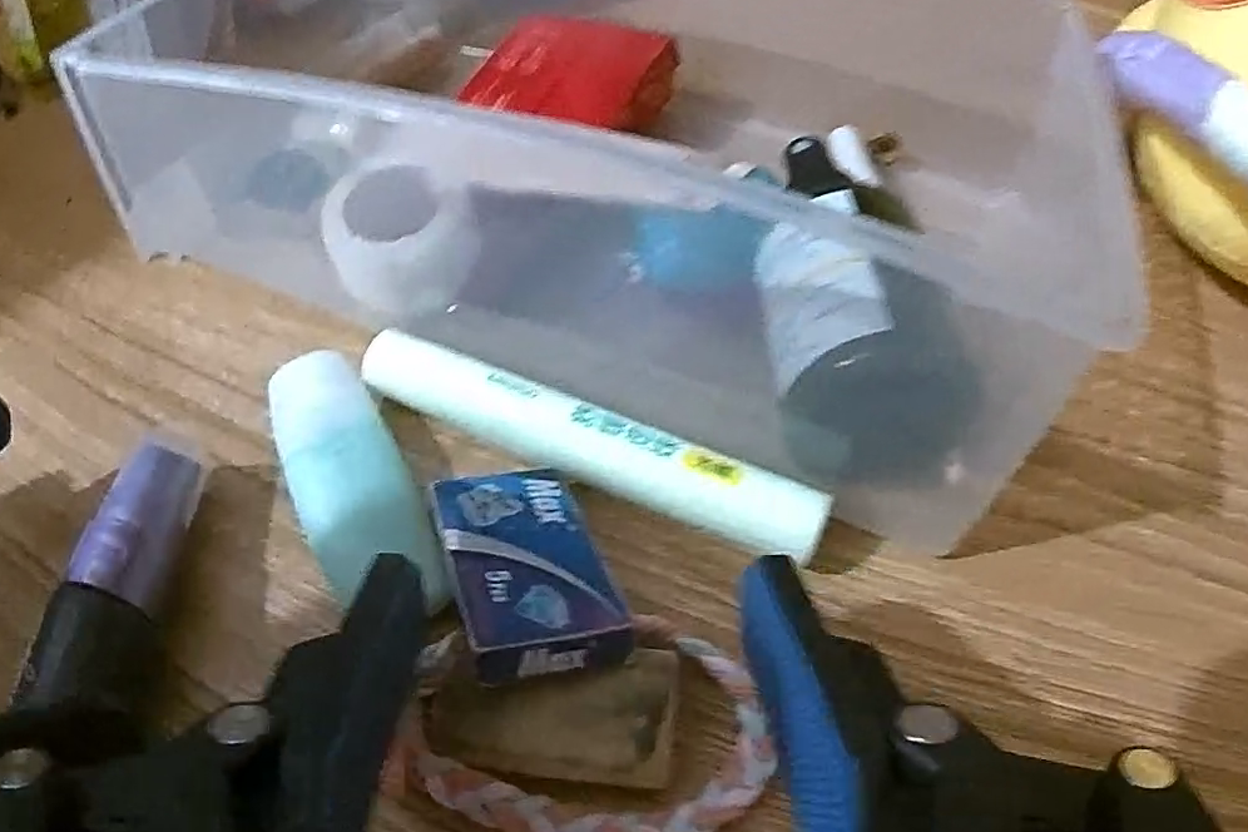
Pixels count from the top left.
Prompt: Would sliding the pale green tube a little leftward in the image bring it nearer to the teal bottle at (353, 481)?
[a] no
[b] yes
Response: b

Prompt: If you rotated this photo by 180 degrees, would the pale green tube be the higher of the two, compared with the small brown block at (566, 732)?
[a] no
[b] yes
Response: a

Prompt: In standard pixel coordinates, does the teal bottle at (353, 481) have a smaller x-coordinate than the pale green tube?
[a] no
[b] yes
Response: b

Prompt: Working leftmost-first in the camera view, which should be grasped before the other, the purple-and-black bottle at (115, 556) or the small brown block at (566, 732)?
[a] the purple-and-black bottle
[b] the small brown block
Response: a

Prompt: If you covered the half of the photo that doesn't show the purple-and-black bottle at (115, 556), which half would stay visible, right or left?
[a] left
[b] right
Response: a

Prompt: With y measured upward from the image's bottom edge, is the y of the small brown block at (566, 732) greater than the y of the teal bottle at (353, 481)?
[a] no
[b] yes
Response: a

